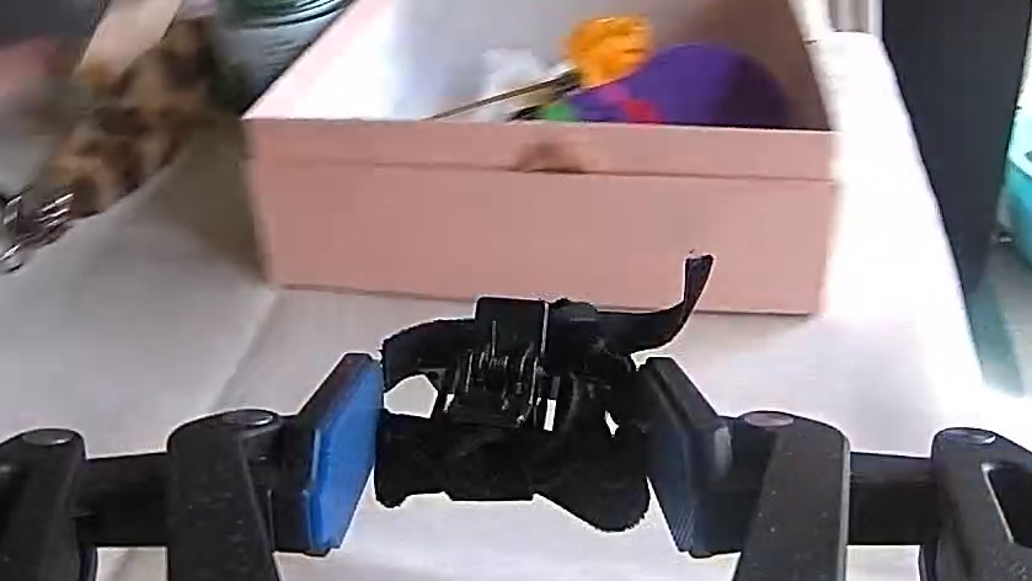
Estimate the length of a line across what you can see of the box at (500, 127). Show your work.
Physical span ~ 19.2 cm
Edge pixels: (246, 118), (835, 140)
Span in pixels = sqrt((835 - 246)**2 + (140 - 118)**2) = 589 px
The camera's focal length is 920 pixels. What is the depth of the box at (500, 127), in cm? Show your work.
Depth = focal length * physical span / span in pixels = 920 * 19.2 / 589 = 30.0 cm
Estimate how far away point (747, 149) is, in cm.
27.6
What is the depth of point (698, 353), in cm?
28.8
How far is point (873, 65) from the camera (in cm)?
49.0
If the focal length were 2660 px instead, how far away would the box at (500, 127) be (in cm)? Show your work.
Depth = focal length * physical span / span in pixels = 2660 * 19.2 / 589 = 86.7 cm
